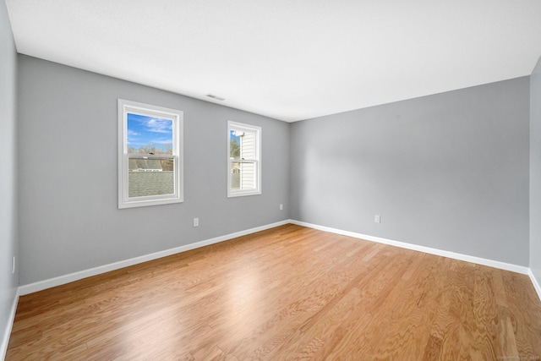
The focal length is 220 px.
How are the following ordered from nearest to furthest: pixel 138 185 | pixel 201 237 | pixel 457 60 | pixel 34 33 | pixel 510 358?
pixel 510 358 < pixel 34 33 < pixel 457 60 < pixel 138 185 < pixel 201 237

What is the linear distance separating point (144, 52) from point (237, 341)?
2741mm

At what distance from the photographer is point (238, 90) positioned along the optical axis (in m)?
3.28

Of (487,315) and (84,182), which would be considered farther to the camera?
(84,182)

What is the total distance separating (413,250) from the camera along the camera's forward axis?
3.56 metres

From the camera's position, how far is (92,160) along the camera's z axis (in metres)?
2.65

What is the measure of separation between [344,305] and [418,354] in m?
0.65

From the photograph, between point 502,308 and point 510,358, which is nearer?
point 510,358

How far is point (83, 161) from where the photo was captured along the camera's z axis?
2.59 meters

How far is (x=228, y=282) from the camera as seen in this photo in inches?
98.6

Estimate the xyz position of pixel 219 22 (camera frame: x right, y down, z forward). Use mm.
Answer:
(-409, -1265, 1777)

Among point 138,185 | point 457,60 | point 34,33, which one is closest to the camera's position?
point 34,33

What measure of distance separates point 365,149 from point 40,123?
15.0 ft

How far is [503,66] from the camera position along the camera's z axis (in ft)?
8.15

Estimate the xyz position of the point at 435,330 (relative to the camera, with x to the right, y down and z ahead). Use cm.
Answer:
(131, 119, 176)

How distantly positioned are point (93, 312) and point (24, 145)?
71.0 inches

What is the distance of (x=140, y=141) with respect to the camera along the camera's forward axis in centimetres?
313

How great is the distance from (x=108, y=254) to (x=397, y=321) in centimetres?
323

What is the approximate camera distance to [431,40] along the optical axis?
1989 mm

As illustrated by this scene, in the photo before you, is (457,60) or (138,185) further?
(138,185)

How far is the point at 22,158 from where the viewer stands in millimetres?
2238

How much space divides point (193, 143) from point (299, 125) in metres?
2.58

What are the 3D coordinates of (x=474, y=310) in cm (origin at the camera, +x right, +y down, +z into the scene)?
(185, 118, 201)
